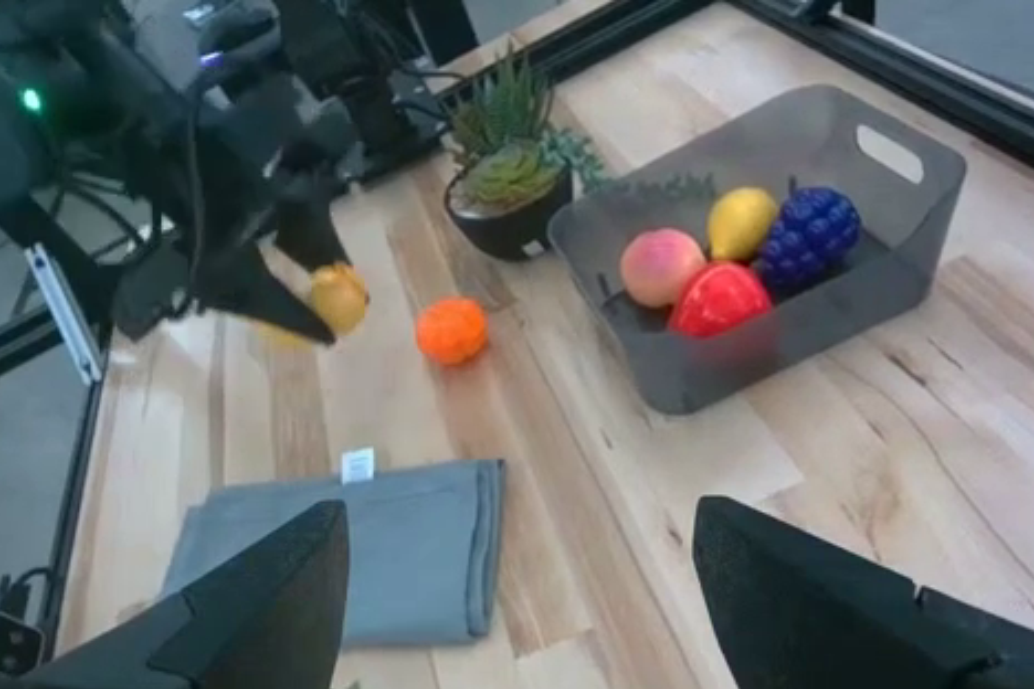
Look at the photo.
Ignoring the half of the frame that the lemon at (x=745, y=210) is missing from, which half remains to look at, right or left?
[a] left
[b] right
[b] right
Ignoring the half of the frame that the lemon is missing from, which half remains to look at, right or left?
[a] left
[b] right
[b] right
